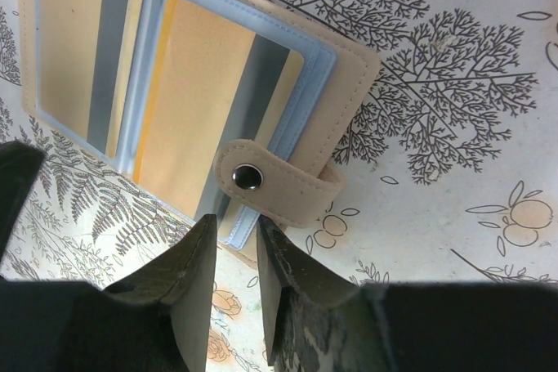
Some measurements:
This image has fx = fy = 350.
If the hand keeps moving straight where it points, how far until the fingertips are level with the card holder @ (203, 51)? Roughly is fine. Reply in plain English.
Looks like 3 centimeters.
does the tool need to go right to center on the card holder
Nope.
